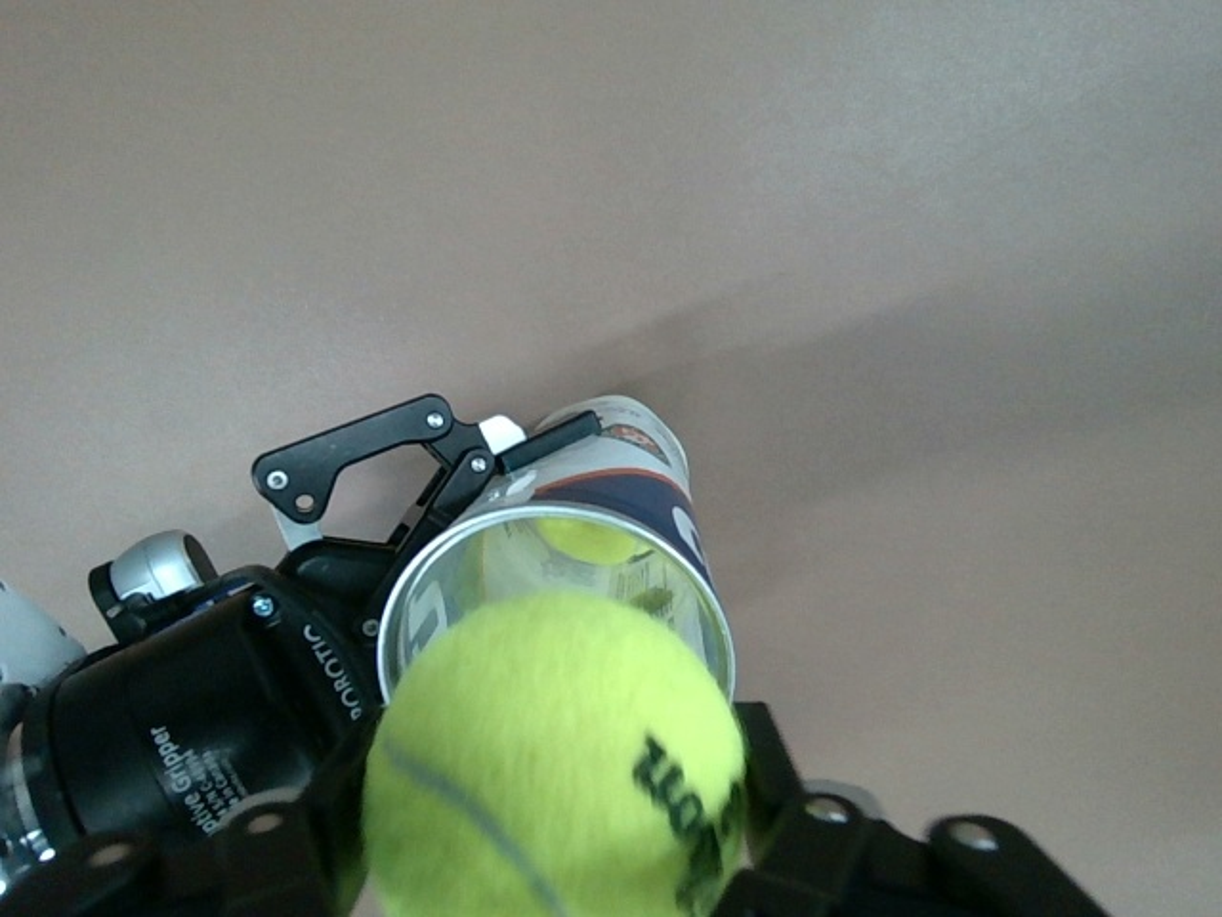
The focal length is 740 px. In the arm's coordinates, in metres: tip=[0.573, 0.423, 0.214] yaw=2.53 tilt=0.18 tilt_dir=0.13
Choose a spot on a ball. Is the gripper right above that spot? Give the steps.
Ball: pixel (554, 755)
Spot straight below the gripper: (646, 481)
Gap right in the picture ≈ 0.008 m (as if seen from straight overhead; perspective puts the point's pixel left of the landing spot)
Gap up in the picture ≈ 0.027 m (as if seen from straight overhead; perspective puts the point's pixel below the landing spot)
Picture right, in the arm's axes = (cos(yaw), sin(yaw)) = (cos(2.53), sin(2.53)) = (-0.819, 0.574)
Picture up, in the arm's axes = (-sin(yaw), cos(yaw)) = (-0.574, -0.819)
Move = gap right · picture right + gap up · picture up = 0.008 · (-0.819, 0.574) + 0.027 · (-0.574, -0.819) = (-0.022, -0.018) m
Target = tip + move = (0.573, 0.423) + (-0.022, -0.018) = (0.551, 0.405) m
Length of the move = √((-0.022)² + (-0.018)²) = 0.028 m
Lined up (within 0.02 m)? 0.028 ≥ 0.02, so no
